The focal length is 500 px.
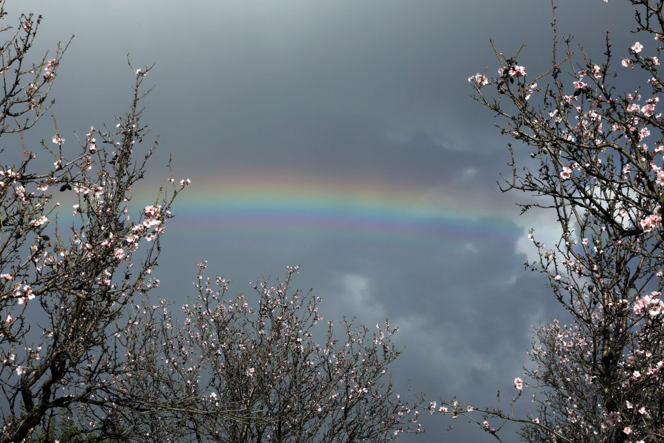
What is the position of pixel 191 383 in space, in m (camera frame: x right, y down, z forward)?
(-2.90, 3.34, 10.02)

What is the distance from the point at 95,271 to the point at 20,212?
1.07 metres

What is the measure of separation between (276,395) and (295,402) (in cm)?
53

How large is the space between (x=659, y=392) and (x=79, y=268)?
23.5ft

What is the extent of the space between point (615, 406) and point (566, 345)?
8.22 metres

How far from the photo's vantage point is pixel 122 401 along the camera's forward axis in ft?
21.5

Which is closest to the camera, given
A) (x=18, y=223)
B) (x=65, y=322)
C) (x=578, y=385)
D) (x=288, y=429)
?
(x=18, y=223)

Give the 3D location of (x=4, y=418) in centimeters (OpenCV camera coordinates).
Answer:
(-516, 310, 742)

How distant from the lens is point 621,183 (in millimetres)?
4756

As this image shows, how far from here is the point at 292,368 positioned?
9861mm

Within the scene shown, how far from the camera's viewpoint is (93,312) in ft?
21.2

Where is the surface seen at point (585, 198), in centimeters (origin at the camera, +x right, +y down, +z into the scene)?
(269, -24, 557)

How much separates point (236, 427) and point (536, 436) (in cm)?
694

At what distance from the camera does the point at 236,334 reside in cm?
1026

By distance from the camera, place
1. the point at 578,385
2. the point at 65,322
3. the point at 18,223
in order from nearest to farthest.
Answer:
the point at 18,223 < the point at 65,322 < the point at 578,385

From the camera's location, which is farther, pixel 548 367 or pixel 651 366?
pixel 548 367

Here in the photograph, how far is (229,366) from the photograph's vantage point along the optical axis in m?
9.61

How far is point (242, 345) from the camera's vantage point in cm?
1004

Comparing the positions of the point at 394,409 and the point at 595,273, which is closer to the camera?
the point at 595,273

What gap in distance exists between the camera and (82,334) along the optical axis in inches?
250

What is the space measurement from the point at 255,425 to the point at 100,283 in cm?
435

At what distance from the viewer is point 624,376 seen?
661 centimetres

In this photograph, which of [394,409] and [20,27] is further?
[394,409]
